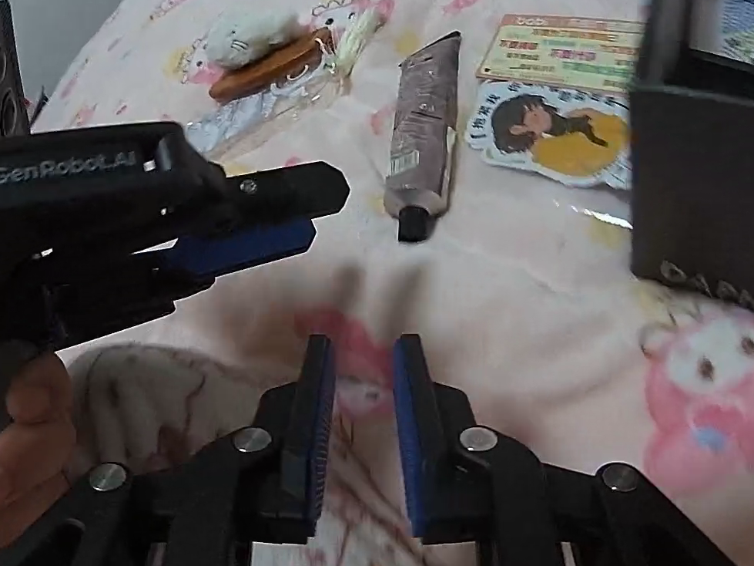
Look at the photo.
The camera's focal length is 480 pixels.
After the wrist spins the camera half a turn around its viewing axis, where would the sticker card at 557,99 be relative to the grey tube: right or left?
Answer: left
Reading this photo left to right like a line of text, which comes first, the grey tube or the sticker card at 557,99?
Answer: the grey tube
